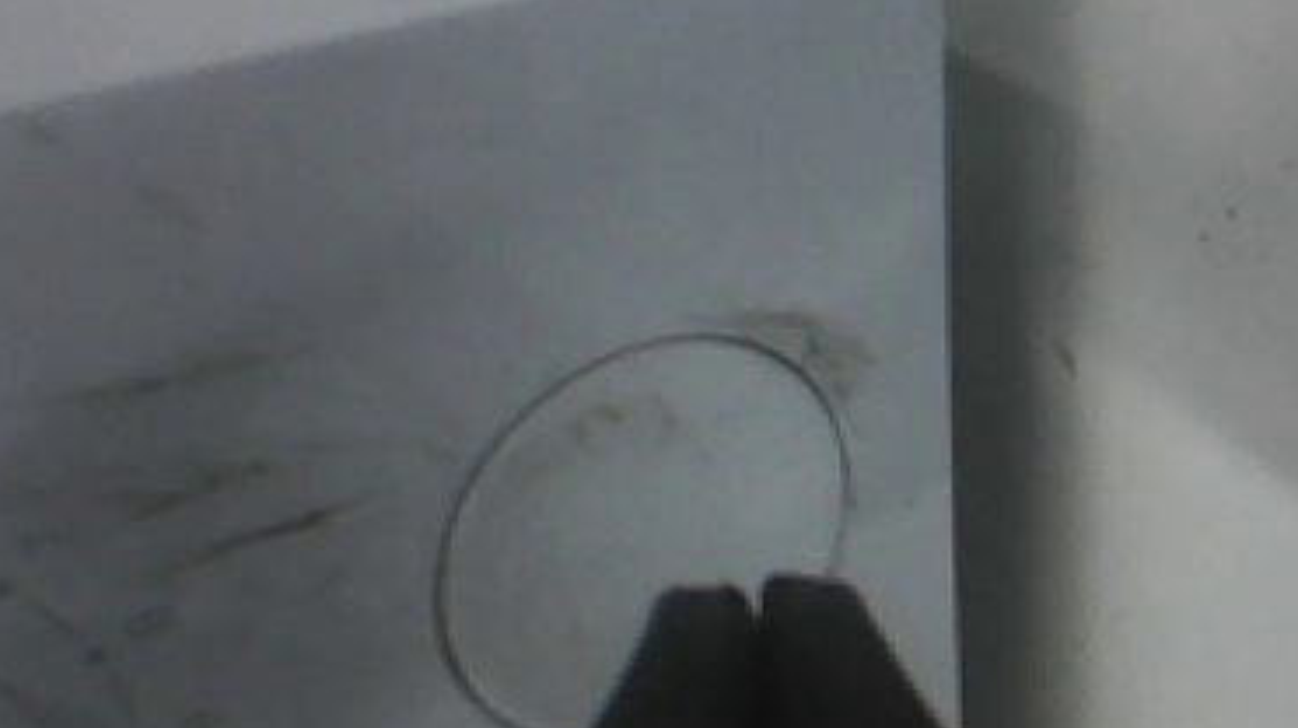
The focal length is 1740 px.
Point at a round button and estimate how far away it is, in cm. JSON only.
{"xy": [680, 463], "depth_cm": 13.6}
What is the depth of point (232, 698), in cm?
12.4
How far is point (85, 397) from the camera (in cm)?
11.2
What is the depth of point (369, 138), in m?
0.12
